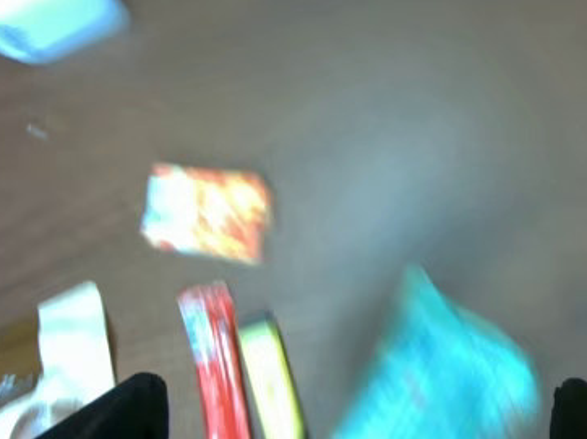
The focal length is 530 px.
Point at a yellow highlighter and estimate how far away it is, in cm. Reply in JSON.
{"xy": [261, 344], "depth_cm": 35.7}
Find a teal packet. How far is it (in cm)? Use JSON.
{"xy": [449, 399], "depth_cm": 24.3}
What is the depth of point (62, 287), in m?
0.37
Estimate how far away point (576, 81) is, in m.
0.37
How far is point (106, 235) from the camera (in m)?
0.38
